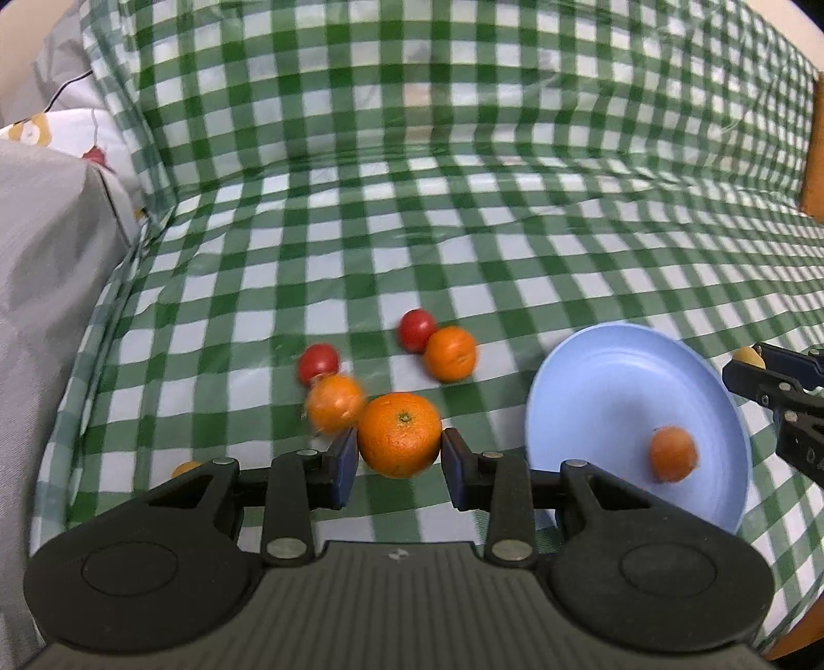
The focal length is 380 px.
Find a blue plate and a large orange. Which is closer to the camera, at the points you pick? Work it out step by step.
Blue plate: pixel (616, 382), depth ≈ 26.5 cm
Large orange: pixel (399, 426), depth ≈ 14.6 cm
Depths: 14.6 < 26.5
Closer to the camera: large orange
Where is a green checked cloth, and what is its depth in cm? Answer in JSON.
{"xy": [530, 173], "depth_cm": 43.4}
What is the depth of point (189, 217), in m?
0.400
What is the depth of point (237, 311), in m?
0.306
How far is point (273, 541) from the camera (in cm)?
6.0
